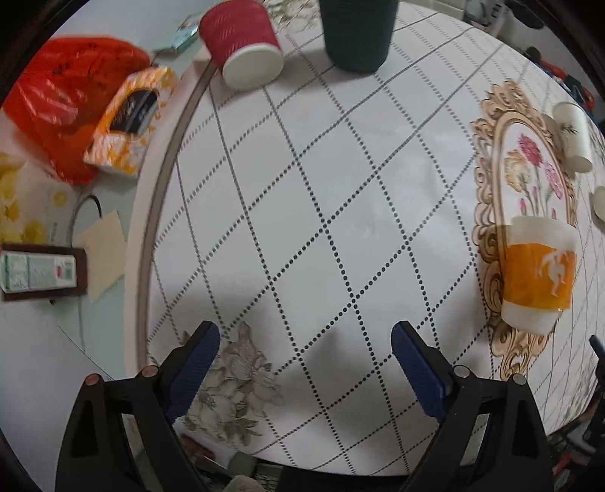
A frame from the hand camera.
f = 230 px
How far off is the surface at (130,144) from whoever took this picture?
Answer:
Roughly 23.1 centimeters.
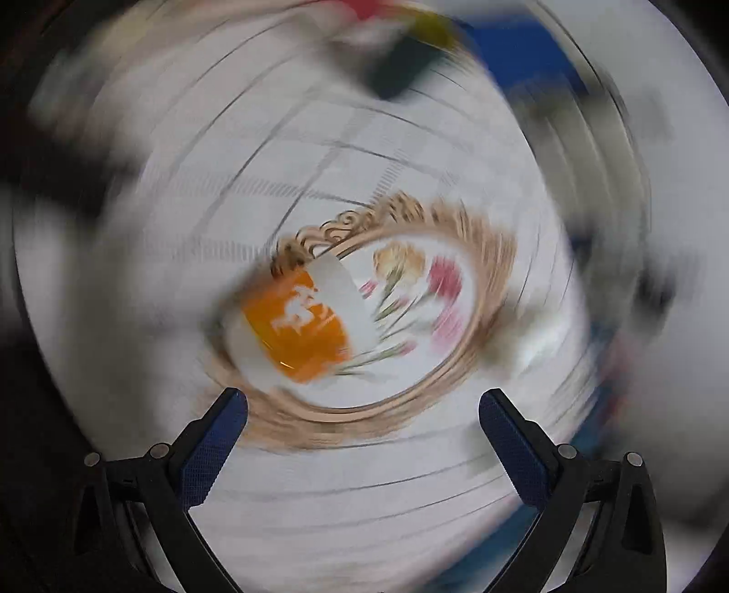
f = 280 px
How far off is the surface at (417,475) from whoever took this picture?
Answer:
Roughly 30.8 centimeters.
